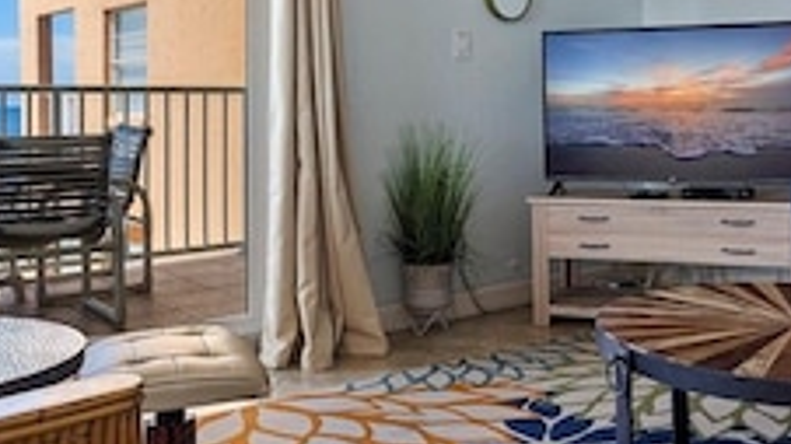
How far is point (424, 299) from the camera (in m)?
3.783
